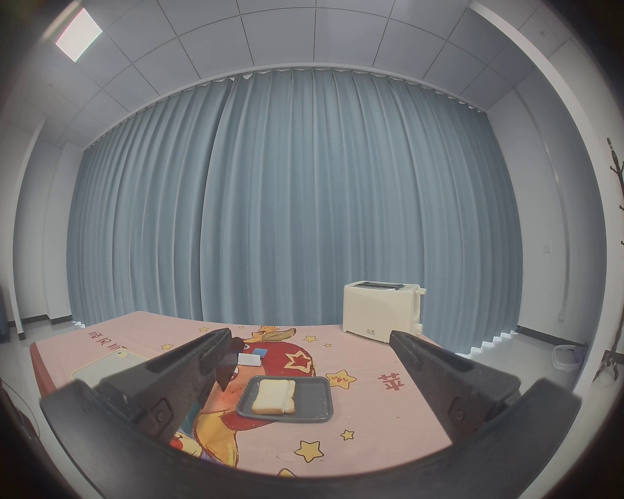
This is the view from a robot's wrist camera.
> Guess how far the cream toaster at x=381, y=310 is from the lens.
About 0.434 metres from the camera.
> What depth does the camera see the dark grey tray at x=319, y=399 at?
Its depth is about 0.232 metres.
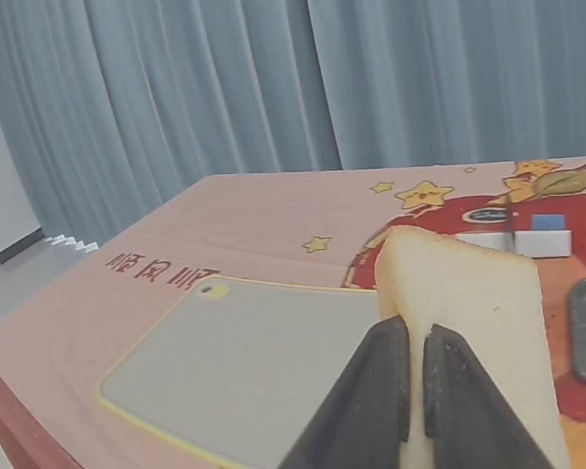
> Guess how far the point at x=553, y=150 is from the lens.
About 0.878 metres from the camera.
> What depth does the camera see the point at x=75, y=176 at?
Its depth is about 2.396 metres.
